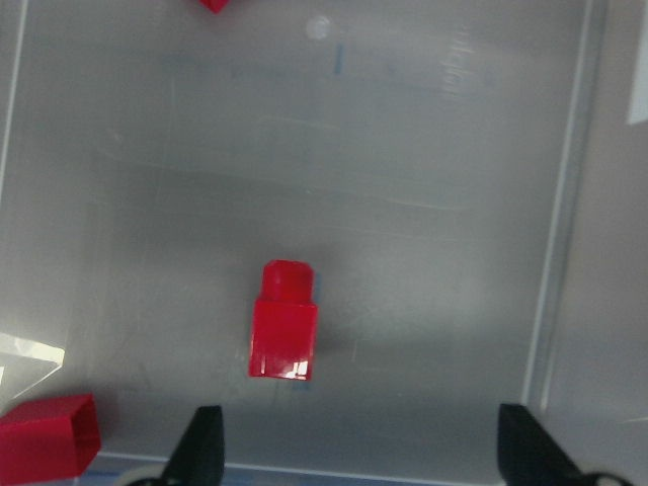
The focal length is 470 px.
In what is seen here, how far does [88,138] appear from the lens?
248 millimetres

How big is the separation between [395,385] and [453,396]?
0.117 ft

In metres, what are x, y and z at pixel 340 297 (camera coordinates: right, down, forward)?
(0.007, 0.031, 0.266)

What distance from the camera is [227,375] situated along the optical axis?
0.260 metres

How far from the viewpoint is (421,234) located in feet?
0.884

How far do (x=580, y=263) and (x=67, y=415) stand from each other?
0.289 metres

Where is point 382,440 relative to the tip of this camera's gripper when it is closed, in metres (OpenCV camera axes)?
(0.019, 0.057, 0.111)

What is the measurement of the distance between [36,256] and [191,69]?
129 mm

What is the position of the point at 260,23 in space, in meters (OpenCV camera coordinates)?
(-0.037, -0.119, 0.255)

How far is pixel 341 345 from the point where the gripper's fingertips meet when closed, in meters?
0.106

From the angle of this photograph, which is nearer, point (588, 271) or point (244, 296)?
point (244, 296)

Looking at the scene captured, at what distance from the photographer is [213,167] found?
255mm

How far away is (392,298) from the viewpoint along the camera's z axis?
0.269 meters

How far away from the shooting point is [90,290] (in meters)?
0.251

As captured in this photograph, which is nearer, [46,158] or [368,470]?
[46,158]

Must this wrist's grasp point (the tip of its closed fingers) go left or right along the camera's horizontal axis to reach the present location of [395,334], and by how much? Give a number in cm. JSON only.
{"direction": "right", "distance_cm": 2.7}

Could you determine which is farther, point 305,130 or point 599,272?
point 599,272

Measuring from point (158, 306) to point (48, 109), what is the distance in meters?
0.118

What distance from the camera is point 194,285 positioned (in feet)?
0.842

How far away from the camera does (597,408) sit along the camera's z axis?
0.936ft

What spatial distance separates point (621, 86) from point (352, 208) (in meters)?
0.176

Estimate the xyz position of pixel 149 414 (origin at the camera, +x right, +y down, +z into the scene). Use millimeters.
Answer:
(-98, 94, 256)

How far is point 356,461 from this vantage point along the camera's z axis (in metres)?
0.270

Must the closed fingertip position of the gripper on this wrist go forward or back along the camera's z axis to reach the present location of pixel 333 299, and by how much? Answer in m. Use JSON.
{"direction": "forward", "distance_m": 0.105}

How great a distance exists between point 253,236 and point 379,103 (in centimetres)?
10.2
